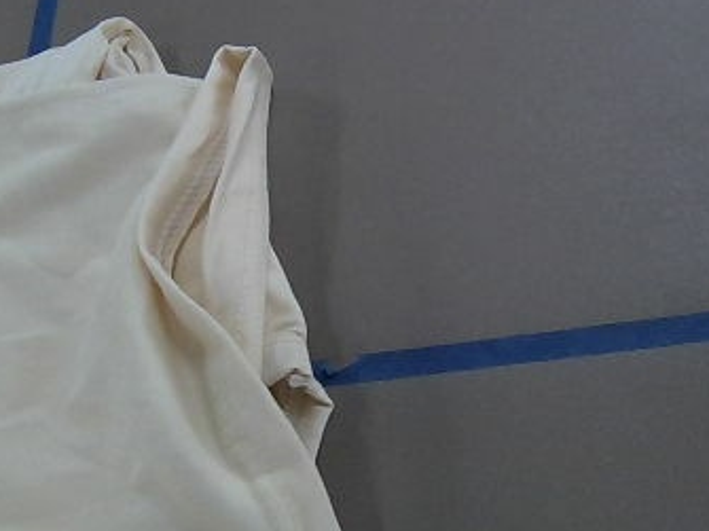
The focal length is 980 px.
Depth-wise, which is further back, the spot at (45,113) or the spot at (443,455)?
The spot at (45,113)

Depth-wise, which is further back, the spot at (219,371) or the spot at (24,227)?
The spot at (24,227)

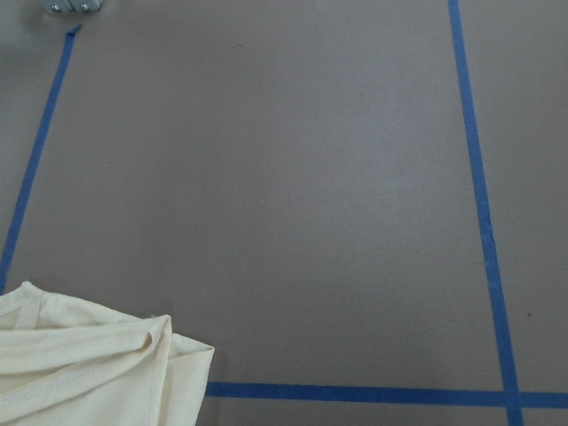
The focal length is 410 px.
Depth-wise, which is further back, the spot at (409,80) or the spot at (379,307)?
The spot at (409,80)

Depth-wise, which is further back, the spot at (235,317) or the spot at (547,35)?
The spot at (547,35)

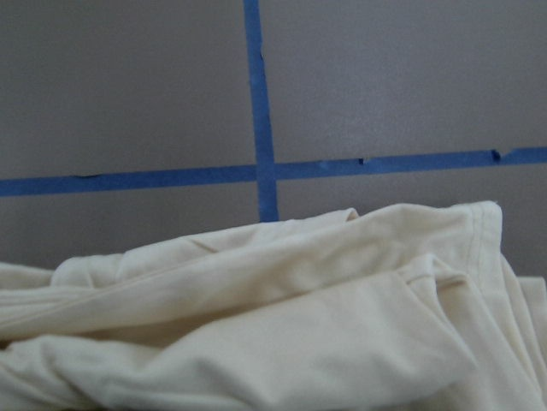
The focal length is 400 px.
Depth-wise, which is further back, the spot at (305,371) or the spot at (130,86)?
The spot at (130,86)

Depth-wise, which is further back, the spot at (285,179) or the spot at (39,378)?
The spot at (285,179)

